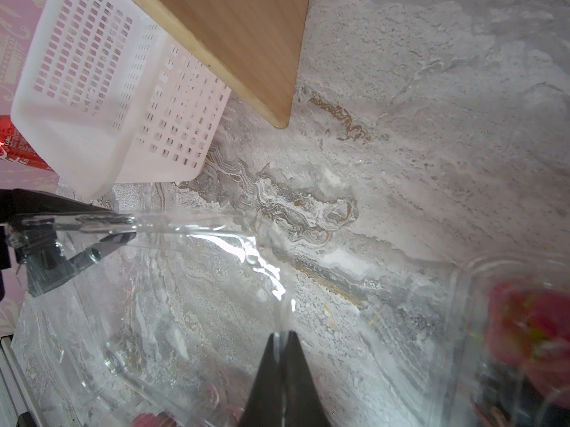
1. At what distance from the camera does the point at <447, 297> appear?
15.4 centimeters
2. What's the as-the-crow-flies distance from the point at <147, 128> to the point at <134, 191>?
19.6 centimeters
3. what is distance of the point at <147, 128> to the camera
18.2 centimeters
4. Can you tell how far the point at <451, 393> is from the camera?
14.7 centimeters
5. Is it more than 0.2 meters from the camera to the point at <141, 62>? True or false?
true
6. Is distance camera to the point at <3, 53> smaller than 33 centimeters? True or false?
false
